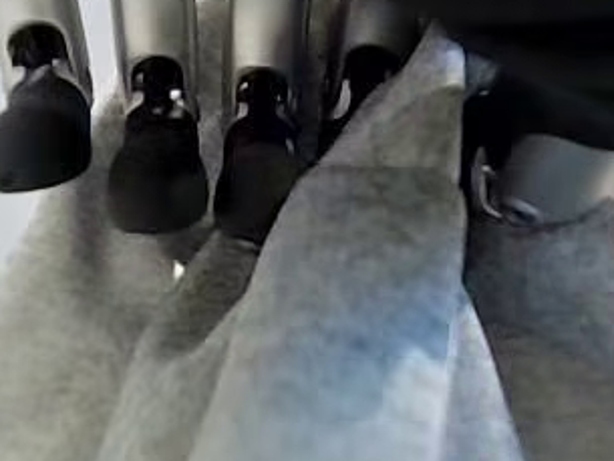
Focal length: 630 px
**Depth-wise, the spot at (399, 31) or the spot at (282, 262): which comes first?**
The spot at (282, 262)

**I'm trying to figure out if the spot at (379, 133) or the spot at (244, 91) is closer to the camera. Which?**
The spot at (379, 133)

**Is the spot at (101, 427) out past 200 millimetres from the camera?**
No

**Say the depth of the spot at (158, 7). In mm, please.**
108 millimetres

**Now find how far the spot at (158, 7) is from the spot at (379, 133). In mm, please.**
49 millimetres

**What is the Euclidean distance between the spot at (59, 160) and the spot at (399, 31), in mm?**
62 millimetres

**Has the spot at (59, 160) got more than 200 millimetres of space between it and the camera?**
No

**Distance from the spot at (282, 262) to the spot at (244, 91), in mm?**
47 millimetres

